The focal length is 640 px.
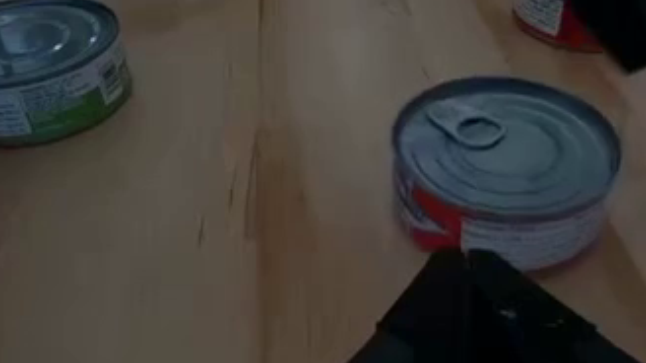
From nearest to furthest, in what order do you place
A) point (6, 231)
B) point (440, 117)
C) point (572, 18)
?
1. point (440, 117)
2. point (6, 231)
3. point (572, 18)

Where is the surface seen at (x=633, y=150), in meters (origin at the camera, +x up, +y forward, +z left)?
(0.014, 0.274, -0.141)

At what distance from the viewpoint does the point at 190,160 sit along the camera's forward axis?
0.933 ft

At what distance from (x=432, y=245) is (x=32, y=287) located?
139mm

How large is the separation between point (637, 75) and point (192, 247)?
0.798ft

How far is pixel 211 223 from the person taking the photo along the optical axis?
254mm

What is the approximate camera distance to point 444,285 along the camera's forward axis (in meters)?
0.087

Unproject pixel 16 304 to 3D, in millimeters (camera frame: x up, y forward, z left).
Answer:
(-41, 229, 100)

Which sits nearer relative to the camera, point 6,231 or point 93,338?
point 93,338

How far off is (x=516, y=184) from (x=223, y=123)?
0.149 m

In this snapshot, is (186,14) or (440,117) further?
(186,14)

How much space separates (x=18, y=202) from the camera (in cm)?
27.0

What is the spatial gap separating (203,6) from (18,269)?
21.2 centimetres

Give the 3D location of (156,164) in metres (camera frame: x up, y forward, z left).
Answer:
(0.007, 0.283, 0.069)

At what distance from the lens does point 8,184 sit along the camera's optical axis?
0.279 m

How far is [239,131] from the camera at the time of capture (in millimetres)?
300

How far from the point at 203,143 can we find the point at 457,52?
148mm

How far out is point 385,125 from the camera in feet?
0.980

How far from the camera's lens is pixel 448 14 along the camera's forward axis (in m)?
0.384

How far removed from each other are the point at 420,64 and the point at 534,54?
0.218 ft

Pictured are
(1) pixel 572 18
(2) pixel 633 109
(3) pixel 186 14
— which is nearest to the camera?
(2) pixel 633 109

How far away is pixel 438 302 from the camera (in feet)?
0.264
